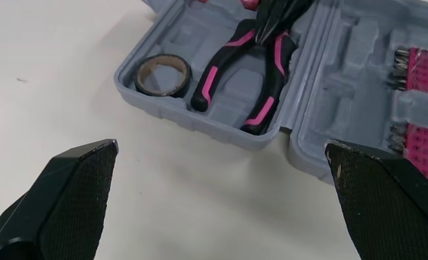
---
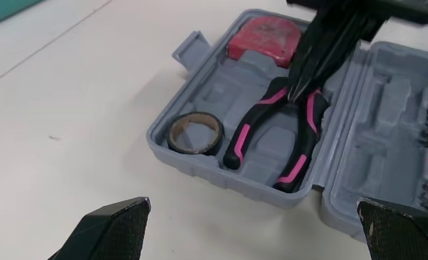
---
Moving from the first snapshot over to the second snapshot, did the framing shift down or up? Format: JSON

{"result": "up"}

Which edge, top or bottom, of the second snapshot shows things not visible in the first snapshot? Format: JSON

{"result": "top"}

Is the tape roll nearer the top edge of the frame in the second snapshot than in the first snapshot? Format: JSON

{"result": "no"}

